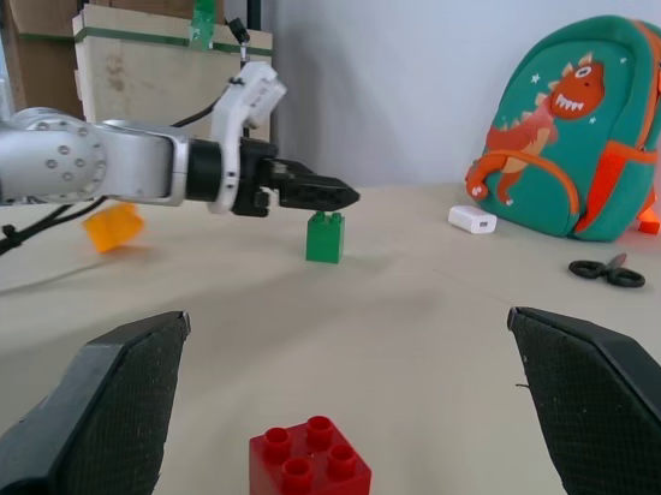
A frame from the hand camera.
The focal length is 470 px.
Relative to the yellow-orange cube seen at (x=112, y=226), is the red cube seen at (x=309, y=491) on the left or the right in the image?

right

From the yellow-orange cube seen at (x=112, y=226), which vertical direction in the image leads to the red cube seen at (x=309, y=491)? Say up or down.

down

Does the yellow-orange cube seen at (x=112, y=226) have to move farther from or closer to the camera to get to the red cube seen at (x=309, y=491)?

closer

